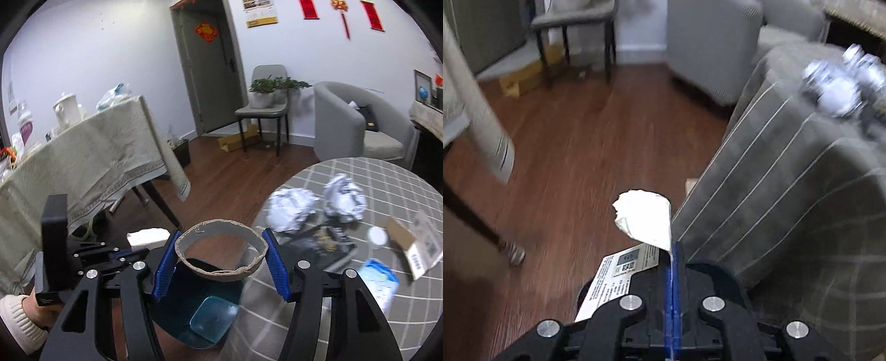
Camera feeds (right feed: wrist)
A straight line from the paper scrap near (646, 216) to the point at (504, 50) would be 266.5 centimeters long.
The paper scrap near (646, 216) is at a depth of 12.8 centimeters.
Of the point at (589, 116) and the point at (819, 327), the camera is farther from the point at (589, 116).
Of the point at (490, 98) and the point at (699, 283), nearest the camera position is the point at (699, 283).
